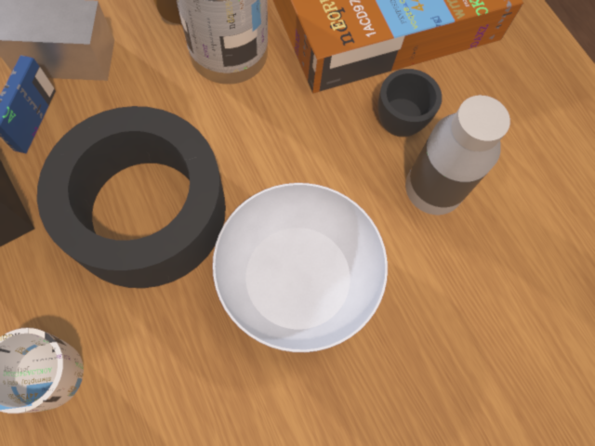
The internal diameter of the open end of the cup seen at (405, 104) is 3.7cm.
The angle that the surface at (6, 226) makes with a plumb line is 0°.
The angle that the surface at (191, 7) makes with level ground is 90°.
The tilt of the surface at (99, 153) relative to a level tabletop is 90°.
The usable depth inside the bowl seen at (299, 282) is 3.6cm.
